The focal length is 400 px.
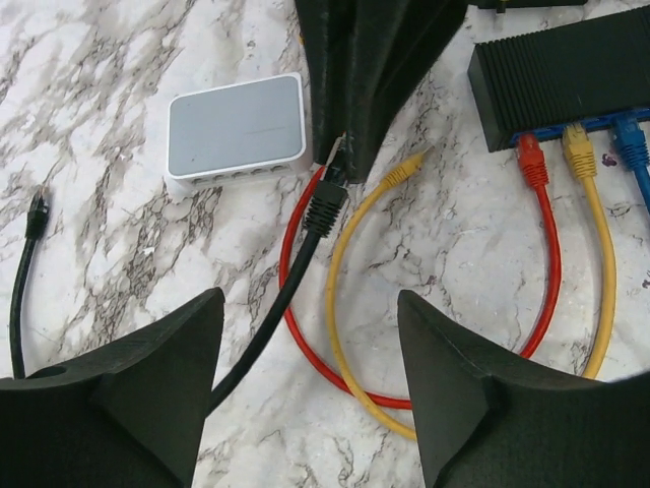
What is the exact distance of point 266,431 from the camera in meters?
0.249

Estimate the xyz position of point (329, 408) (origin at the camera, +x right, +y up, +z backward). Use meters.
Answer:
(0.001, -0.099, -0.246)

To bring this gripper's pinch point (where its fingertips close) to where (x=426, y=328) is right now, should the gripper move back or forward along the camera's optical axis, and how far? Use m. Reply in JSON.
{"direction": "back", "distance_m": 0.042}

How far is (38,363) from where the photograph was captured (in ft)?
0.948

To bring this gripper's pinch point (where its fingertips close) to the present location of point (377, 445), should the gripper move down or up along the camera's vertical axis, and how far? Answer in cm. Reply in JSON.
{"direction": "down", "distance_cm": 9.9}

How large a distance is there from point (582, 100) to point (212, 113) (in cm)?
24.2

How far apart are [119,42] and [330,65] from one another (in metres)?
0.310

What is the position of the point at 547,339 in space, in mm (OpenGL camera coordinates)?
(130, -53, -234)

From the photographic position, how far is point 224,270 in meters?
0.280

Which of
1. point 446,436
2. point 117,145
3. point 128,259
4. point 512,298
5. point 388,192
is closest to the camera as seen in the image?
point 446,436

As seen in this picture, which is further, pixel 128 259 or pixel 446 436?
pixel 128 259

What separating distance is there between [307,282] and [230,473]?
0.129 meters

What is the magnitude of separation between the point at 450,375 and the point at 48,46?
0.455 meters

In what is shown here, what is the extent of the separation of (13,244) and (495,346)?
1.219 ft

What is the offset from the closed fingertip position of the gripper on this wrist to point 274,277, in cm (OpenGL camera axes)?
(-3.0, 0.0, -12.4)

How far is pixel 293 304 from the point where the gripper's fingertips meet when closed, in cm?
11.9

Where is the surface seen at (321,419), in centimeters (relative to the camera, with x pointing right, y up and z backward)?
(-0.4, -10.5, -24.5)

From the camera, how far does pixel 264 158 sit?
0.271 metres

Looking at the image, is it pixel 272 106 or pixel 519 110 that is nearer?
pixel 519 110

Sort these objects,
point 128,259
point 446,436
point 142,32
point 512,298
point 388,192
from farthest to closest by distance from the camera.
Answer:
1. point 142,32
2. point 128,259
3. point 388,192
4. point 512,298
5. point 446,436

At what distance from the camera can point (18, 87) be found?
1.180ft

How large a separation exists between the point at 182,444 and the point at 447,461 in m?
0.068

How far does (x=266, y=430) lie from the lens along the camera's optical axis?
25.0 centimetres

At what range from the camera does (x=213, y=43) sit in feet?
1.087

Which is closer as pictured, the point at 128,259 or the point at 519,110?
the point at 519,110

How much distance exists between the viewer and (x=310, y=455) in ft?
0.792

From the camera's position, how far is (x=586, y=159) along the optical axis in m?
0.238
